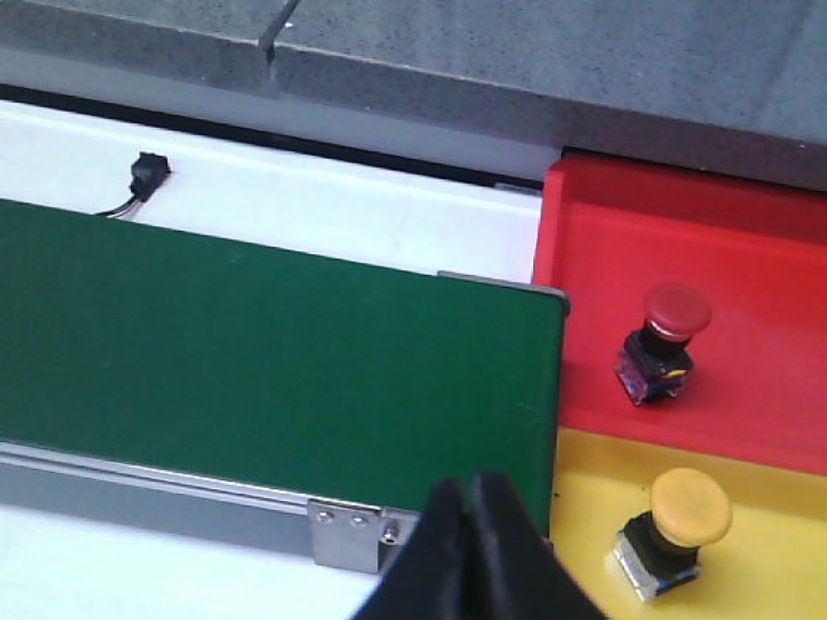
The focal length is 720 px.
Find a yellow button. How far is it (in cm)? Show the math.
Location: (691, 506)
Opposite edges: (651, 506), (730, 506)
Span in the image = 730 − 651 = 79 px
Real span ≈ 3.6 cm
Depth = focal length × real span ÷ span in the image = 720 × 3.6 ÷ 79 = 32.8 cm
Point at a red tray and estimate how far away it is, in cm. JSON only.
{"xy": [814, 378], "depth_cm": 48.8}
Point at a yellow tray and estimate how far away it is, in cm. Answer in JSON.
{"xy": [811, 606], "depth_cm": 38.8}
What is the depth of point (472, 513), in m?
0.10
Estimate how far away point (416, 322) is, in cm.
39.7
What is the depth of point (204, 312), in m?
0.39
